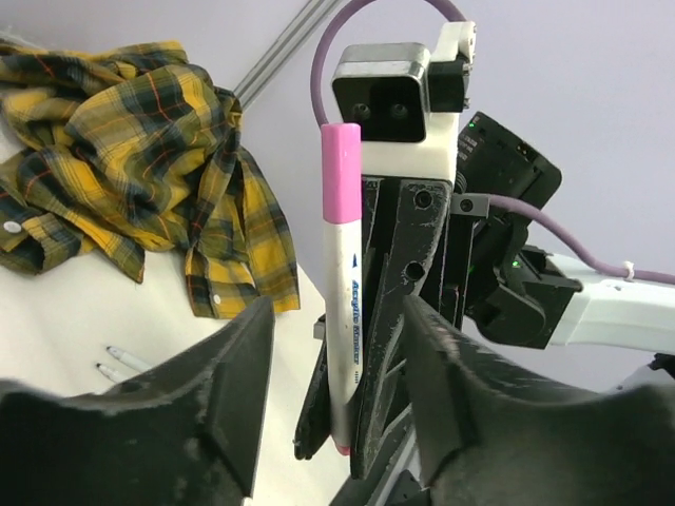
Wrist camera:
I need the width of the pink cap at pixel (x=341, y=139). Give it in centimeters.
Around 1.3 centimeters across.
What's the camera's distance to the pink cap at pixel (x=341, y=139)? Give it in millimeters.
Looks like 128 millimeters.
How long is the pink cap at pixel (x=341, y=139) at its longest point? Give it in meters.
I make the pink cap at pixel (x=341, y=139) about 0.031 meters.
